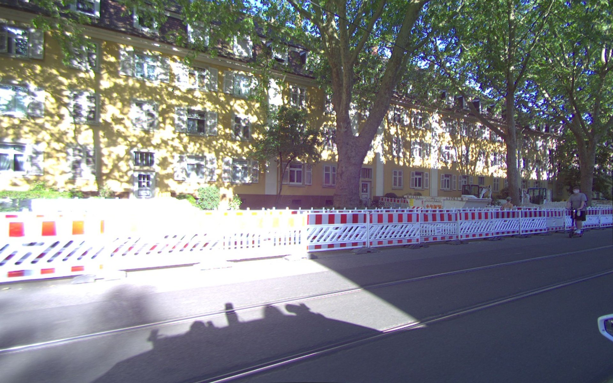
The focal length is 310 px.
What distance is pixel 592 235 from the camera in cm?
1234

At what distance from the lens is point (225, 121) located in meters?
21.7

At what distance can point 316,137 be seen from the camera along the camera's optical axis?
68.1 feet

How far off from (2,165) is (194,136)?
31.9 feet

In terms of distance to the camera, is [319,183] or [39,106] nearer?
[39,106]

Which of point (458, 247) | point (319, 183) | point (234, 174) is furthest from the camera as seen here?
point (319, 183)

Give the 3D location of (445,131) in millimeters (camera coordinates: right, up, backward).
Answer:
(14678, 6364, -33672)

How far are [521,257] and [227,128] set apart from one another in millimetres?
18707

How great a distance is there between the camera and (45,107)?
1681cm

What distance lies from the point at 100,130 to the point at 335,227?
1573 cm

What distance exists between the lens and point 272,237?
906 cm

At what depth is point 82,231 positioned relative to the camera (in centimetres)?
582

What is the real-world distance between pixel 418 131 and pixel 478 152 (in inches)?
404

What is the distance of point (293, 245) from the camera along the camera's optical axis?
796 centimetres

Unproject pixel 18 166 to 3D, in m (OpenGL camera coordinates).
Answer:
(-19.03, 1.73, -20.59)

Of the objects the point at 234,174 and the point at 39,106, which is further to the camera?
the point at 234,174

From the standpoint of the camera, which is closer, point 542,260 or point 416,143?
point 542,260

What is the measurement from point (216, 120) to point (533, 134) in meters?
44.3

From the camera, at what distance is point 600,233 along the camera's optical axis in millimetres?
12906

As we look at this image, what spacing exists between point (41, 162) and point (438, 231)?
66.2 feet

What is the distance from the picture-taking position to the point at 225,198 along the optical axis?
855 inches

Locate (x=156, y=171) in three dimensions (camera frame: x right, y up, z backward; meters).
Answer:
(-9.47, 1.31, -19.55)

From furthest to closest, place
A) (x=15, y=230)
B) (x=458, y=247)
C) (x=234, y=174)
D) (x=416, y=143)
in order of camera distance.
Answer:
(x=416, y=143), (x=234, y=174), (x=458, y=247), (x=15, y=230)
